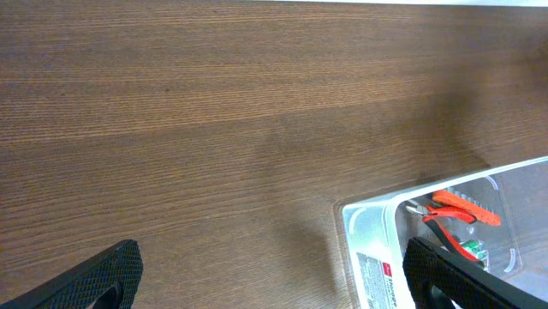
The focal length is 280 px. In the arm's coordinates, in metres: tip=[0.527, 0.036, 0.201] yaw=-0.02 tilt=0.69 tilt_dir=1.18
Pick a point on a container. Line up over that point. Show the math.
Container: pixel (379, 226)
Going straight down, the gripper lands at: (215, 221)
Gap right in the image ≈ 0.144 m
Gap up in the image ≈ -0.001 m
Image right, in the arm's axes = (cos(yaw), sin(yaw)) = (cos(-0.02), sin(-0.02)) = (1.000, -0.020)
Image up, in the arm's axes = (-sin(yaw), cos(yaw)) = (0.020, 1.000)
Move = gap right · image right + gap up · image up = 0.144 · (1.000, -0.020) + (-0.001) · (0.020, 1.000) = (0.144, -0.004) m
Target = tip + move = (0.527, 0.036) + (0.144, -0.004) = (0.671, 0.032) m
Length of the move = √(0.144² + (-0.004)²) = 0.144 m
Lined up already (within 0.02 m)? 0.144 ≥ 0.02, so no
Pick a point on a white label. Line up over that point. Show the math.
White label: pixel (375, 269)
Going straight down, the gripper lands at: (215, 221)
Gap right in the image ≈ 0.156 m
Gap up in the image ≈ -0.046 m
Image right, in the arm's axes = (cos(yaw), sin(yaw)) = (cos(-0.02), sin(-0.02)) = (1.000, -0.020)
Image up, in the arm's axes = (-sin(yaw), cos(yaw)) = (0.020, 1.000)
Move = gap right · image right + gap up · image up = 0.156 · (1.000, -0.020) + (-0.046) · (0.020, 1.000) = (0.155, -0.049) m
Target = tip + move = (0.527, 0.036) + (0.155, -0.049) = (0.682, -0.013) m
Length of the move = √(0.155² + (-0.049)²) = 0.163 m
Lined up already (within 0.02 m)? 0.163 ≥ 0.02, so no
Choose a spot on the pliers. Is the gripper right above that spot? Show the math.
Pliers: pixel (431, 213)
Going straight down, the gripper lands at: (215, 221)
Gap right in the image ≈ 0.279 m
Gap up in the image ≈ 0.010 m
Image right, in the arm's axes = (cos(yaw), sin(yaw)) = (cos(-0.02), sin(-0.02)) = (1.000, -0.020)
Image up, in the arm's axes = (-sin(yaw), cos(yaw)) = (0.020, 1.000)
Move = gap right · image right + gap up · image up = 0.279 · (1.000, -0.020) + 0.010 · (0.020, 1.000) = (0.279, 0.004) m
Target = tip + move = (0.527, 0.036) + (0.279, 0.004) = (0.806, 0.040) m
Length of the move = √(0.279² + 0.004²) = 0.279 m
Lined up (within 0.02 m)? 0.279 ≥ 0.02, so no
